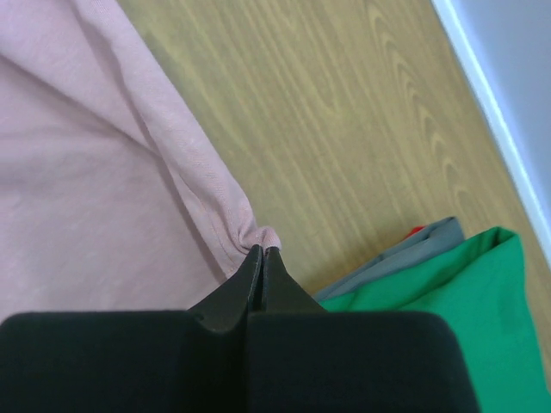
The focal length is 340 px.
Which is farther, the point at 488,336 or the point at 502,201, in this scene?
the point at 502,201

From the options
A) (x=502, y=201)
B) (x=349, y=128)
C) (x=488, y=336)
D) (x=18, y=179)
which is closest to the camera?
(x=18, y=179)

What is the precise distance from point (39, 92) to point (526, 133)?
1.198ft

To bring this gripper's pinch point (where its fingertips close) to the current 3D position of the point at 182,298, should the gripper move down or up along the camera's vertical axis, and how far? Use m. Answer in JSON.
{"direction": "down", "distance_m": 0.030}

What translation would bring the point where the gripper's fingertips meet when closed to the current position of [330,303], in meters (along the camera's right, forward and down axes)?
(0.034, 0.030, 0.031)

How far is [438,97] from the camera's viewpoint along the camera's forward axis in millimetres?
276

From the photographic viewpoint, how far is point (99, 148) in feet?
0.57

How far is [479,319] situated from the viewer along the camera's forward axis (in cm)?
18.2

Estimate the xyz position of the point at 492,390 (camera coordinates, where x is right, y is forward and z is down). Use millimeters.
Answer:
(118, 183, 100)

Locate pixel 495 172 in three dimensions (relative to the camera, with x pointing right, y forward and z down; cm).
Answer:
(18.8, 29.0, -3.1)

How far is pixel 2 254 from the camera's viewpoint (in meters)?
0.16

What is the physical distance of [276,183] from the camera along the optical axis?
0.22m

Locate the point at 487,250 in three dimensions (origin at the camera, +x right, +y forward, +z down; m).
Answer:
(0.120, 0.192, 0.024)

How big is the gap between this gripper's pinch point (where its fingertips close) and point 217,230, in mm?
29

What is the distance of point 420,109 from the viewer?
0.27 meters

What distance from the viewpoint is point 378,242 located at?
238 mm

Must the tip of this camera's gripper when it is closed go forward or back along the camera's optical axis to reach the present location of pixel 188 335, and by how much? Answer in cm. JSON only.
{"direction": "back", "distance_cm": 11.0}

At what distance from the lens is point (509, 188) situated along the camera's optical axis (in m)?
0.29

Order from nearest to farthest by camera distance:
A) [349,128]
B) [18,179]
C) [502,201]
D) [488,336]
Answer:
[18,179] < [488,336] < [349,128] < [502,201]

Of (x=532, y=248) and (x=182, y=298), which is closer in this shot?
(x=182, y=298)

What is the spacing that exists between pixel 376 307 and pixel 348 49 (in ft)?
0.61

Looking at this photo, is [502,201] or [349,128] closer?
[349,128]

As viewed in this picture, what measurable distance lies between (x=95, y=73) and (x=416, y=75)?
0.23 metres

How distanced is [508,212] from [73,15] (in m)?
0.34

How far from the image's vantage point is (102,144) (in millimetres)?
176

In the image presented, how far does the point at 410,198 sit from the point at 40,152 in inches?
9.21

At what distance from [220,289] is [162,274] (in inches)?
3.87
